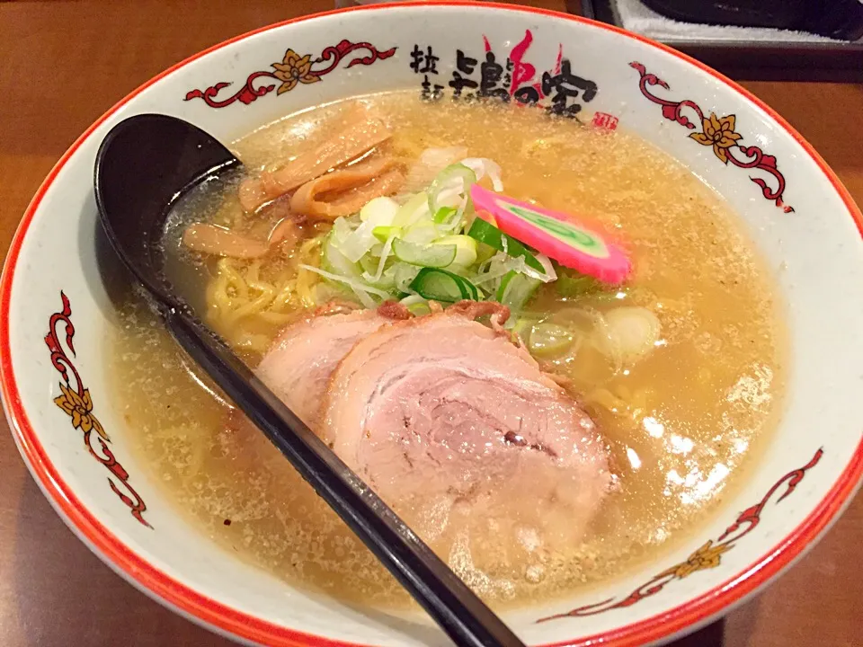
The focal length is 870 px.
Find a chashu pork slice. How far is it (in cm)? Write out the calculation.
Pixel: (467, 441)
Opposite edges: (349, 352), (583, 527)
Apparent span = sqrt((583 - 349)^2 + (527 - 352)^2) = 292 px
Actual span: about 7.2 cm
Distance = focal length * actual span / apparent span = 870 * 7.2 / 292 = 21.5 cm
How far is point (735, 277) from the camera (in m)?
0.256
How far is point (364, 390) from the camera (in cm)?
21.7
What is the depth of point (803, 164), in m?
0.242
